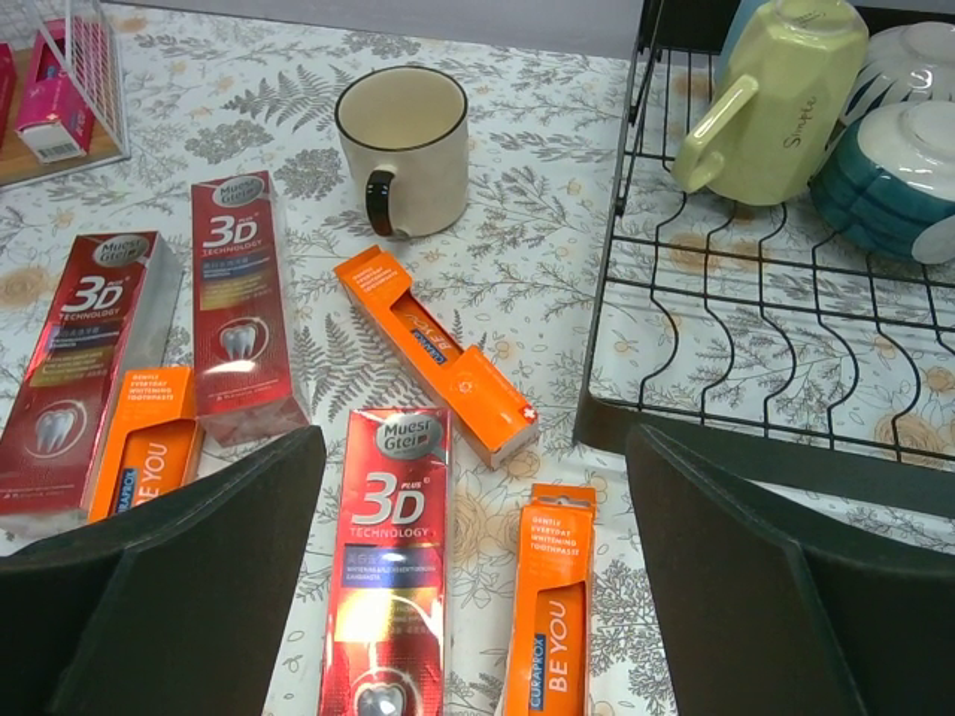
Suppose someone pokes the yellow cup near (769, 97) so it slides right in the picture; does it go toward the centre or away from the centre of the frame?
Away from the centre.
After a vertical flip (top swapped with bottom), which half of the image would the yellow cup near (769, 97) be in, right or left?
Right.
